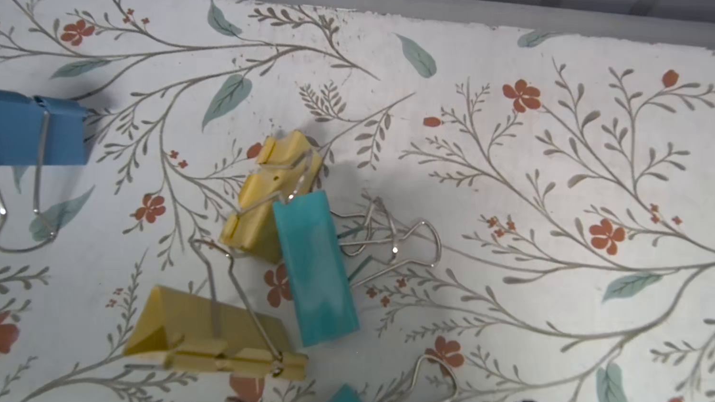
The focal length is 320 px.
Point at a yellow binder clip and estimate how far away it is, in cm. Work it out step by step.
Position in the image: (289, 158)
Endpoints: (248, 252), (300, 132)
Size in pixels = sqrt((300 - 248)^2 + (252 - 132)^2) = 131 px
True size ≈ 5.0 cm
Depth = focal length * true size / size in pixels = 320 * 5.0 / 131 = 12.2 cm
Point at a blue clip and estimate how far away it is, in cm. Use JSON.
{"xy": [5, 114], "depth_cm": 12.2}
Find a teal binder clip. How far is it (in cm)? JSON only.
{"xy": [311, 245], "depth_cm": 11.5}
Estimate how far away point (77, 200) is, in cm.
14.6
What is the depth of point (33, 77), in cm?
16.3
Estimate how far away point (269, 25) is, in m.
0.173
